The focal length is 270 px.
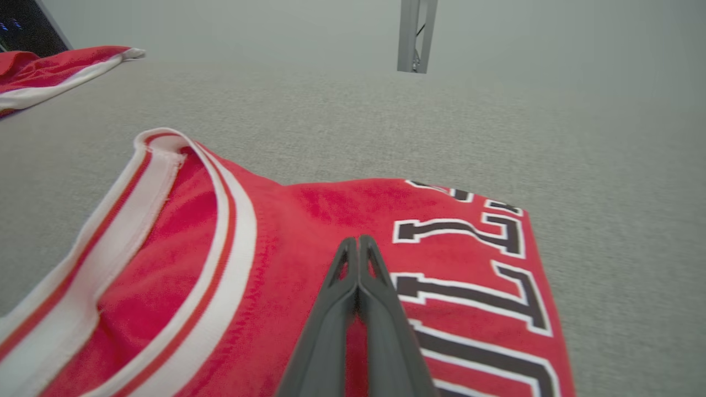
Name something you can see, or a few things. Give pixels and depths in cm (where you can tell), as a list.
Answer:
- shorts (50, 71)
- jersey (309, 221): 14.0 cm

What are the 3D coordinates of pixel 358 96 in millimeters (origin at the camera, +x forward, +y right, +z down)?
(284, 6, -130)

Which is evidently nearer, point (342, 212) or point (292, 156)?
point (342, 212)

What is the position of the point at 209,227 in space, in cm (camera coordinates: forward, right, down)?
(13.5, -7.1, 0.4)

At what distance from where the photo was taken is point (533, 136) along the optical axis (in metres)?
0.22

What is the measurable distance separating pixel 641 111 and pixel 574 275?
239mm

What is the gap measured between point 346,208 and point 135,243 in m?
0.11

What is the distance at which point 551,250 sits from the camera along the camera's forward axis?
0.15 m

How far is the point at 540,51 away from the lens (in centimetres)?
52.4

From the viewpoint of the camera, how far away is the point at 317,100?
0.923ft

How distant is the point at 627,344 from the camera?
12.3 centimetres

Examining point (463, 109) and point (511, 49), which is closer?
point (463, 109)

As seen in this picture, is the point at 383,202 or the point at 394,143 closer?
the point at 383,202

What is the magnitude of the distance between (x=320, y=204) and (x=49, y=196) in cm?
23.9

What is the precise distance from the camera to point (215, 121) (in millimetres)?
262

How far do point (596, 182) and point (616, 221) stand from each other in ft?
0.12

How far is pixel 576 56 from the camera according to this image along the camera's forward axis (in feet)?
1.68

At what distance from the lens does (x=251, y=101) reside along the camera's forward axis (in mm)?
288
